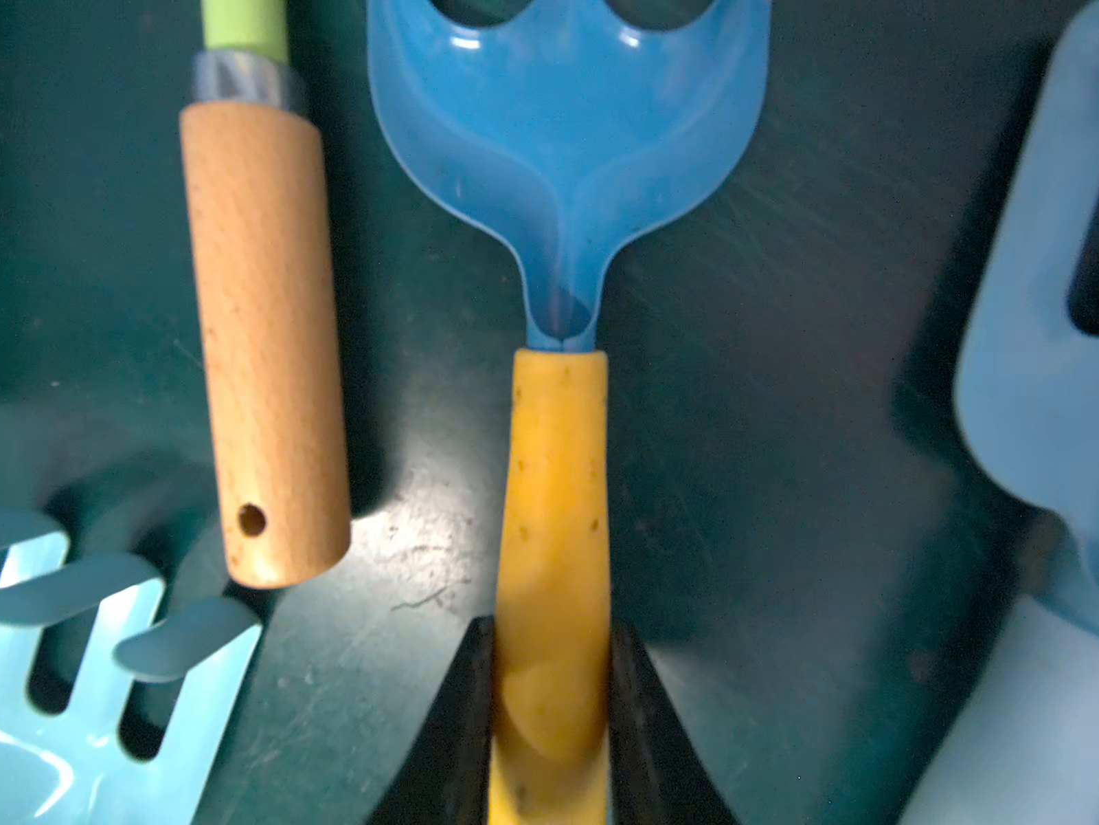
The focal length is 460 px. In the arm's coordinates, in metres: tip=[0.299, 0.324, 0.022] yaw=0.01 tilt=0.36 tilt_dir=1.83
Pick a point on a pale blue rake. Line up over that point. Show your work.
Pale blue rake: pixel (1071, 428)
Spot straight below the gripper: (531, 662)
Offset right in the image ≈ 0.102 m
Offset up in the image ≈ 0.046 m
Image right, in the arm's axes = (cos(yaw), sin(yaw)) = (cos(0.01), sin(0.01)) = (1.000, 0.010)
Image up, in the arm's axes = (-sin(yaw), cos(yaw)) = (-0.010, 1.000)
Move = offset right × image right + offset up × image up = 0.102 × (1.000, 0.010) + 0.046 × (-0.010, 1.000) = (0.102, 0.047) m
New position = tip + move = (0.299, 0.324) + (0.102, 0.047) = (0.401, 0.371) m
Length of the move = √(0.102² + 0.047²) = 0.112 m
Lined up already (within 0.02 m)? 0.112 ≥ 0.02, so no
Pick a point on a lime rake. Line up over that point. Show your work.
Lime rake: pixel (264, 322)
Spot straight below the gripper: (531, 662)
Offset right in the image ≈ -0.048 m
Offset up in the image ≈ 0.064 m
Image right, in the arm's axes = (cos(yaw), sin(yaw)) = (cos(0.01), sin(0.01)) = (1.000, 0.010)
Image up, in the arm's axes = (-sin(yaw), cos(yaw)) = (-0.010, 1.000)
Move = offset right × image right + offset up × image up = -0.048 × (1.000, 0.010) + 0.064 × (-0.010, 1.000) = (-0.049, 0.064) m
New position = tip + move = (0.299, 0.324) + (-0.049, 0.064) = (0.250, 0.388) m
Length of the move = √((-0.049)² + 0.064²) = 0.081 m
Lined up already (within 0.02 m)? 0.081 ≥ 0.02, so no
